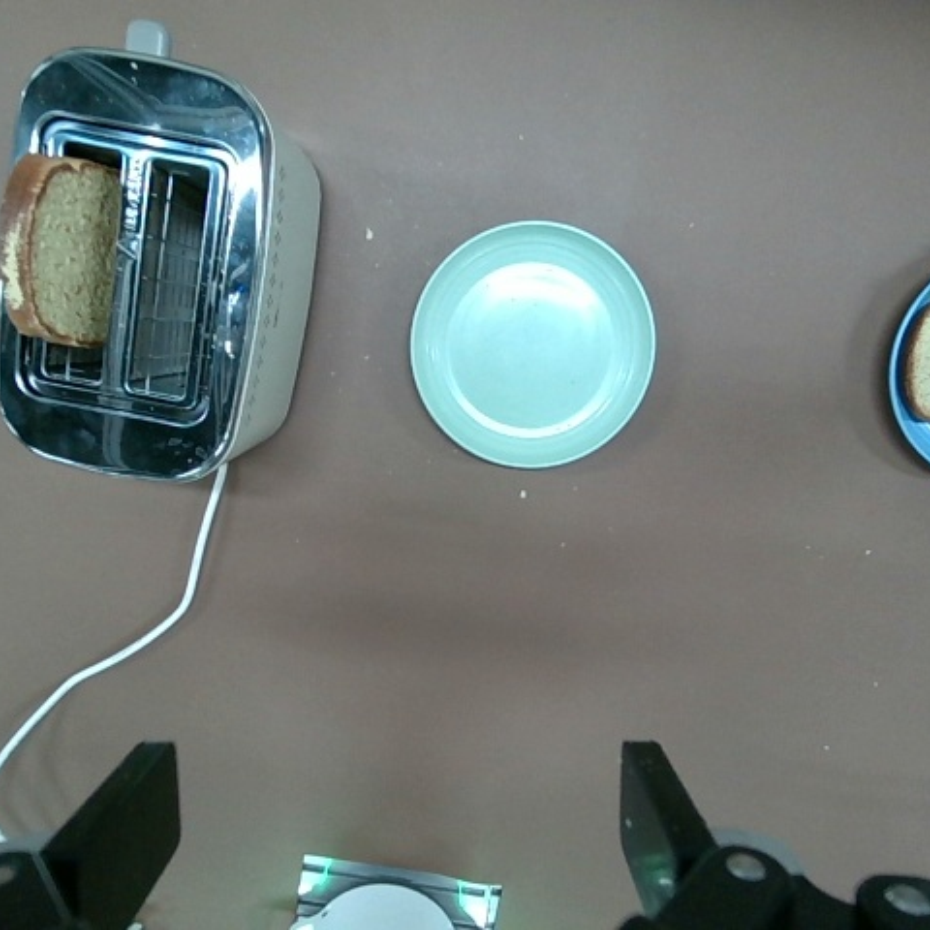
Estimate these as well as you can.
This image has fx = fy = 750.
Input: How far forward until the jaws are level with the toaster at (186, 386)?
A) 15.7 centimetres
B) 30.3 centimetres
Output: B)
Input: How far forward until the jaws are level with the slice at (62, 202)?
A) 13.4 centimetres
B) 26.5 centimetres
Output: B)
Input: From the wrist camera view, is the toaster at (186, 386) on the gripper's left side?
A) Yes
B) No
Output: A)
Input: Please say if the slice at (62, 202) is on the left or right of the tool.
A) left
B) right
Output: A)
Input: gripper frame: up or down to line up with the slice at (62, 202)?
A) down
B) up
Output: B)
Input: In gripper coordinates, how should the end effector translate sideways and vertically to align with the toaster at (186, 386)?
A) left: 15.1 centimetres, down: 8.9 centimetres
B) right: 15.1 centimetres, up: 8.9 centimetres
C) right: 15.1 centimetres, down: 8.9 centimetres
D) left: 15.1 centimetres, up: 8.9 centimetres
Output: D)
